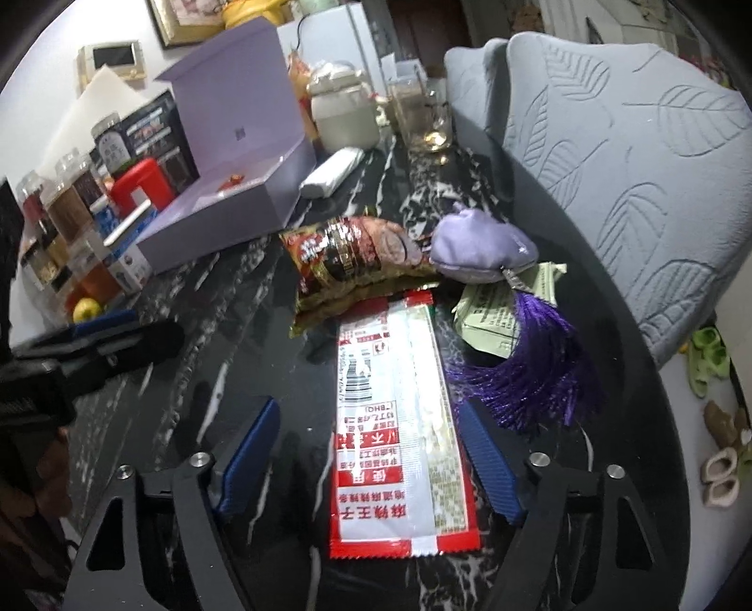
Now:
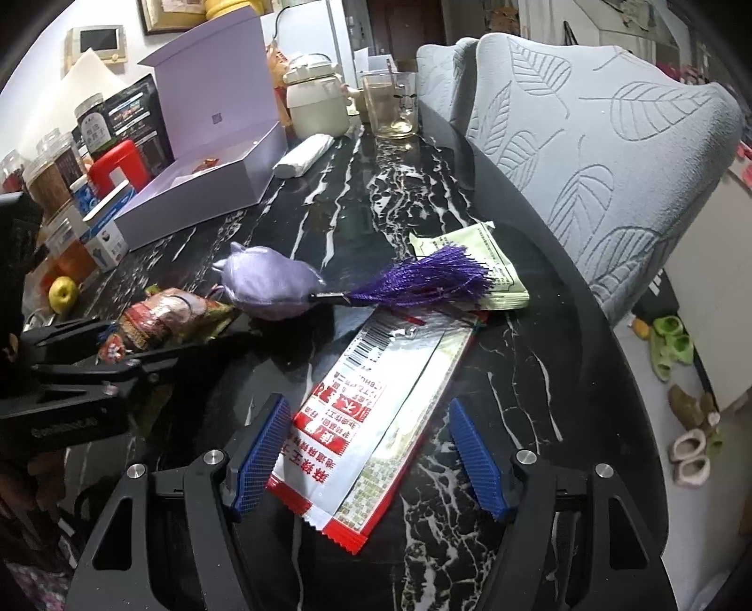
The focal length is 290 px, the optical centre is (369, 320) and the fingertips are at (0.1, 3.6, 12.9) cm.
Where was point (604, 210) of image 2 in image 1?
[657, 237]
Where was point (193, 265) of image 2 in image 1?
[216, 297]
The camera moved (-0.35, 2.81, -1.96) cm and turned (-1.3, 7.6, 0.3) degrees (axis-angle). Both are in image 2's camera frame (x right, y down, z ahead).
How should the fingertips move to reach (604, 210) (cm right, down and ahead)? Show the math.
Match in image 1: (657, 237)
Lens distortion: too large to triangulate
Depth by eye ≈ 17.7 cm
Right of the camera ≈ 20.4 cm
Down from the camera ≈ -9.6 cm
Offset = (right, down, depth) - fingertips = (20.4, -9.6, 17.7) - (0.1, 3.6, 12.9) = (20.3, -13.2, 4.8) cm
Between the fingers? no
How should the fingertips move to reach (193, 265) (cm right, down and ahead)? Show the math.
Match in image 1: (216, 297)
Lens distortion: too large to triangulate
Depth by eye ≈ 23.4 cm
Right of the camera ≈ -16.6 cm
Down from the camera ≈ -5.3 cm
Offset = (right, down, depth) - fingertips = (-16.6, -5.3, 23.4) - (0.1, 3.6, 12.9) = (-16.7, -8.9, 10.5) cm
Between the fingers? no
